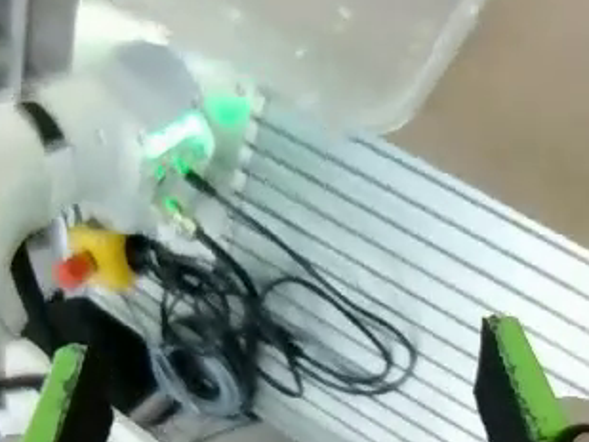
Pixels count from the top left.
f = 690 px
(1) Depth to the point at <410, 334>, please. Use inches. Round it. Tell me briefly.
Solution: Looking through the camera, the point at <410, 334> is about 26in away.
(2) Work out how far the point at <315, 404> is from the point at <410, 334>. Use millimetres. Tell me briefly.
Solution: The straight-line distance between the point at <315, 404> and the point at <410, 334> is 169mm.
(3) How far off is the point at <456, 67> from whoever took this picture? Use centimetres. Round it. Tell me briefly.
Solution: The camera is separated from the point at <456, 67> by 39cm.
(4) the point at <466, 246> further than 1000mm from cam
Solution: No
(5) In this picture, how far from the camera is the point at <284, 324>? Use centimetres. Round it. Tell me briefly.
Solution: From the viewpoint of this photo, the point at <284, 324> is 74cm away.
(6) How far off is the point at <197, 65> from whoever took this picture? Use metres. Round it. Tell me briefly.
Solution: Measured from the camera, the point at <197, 65> is 0.66m away.
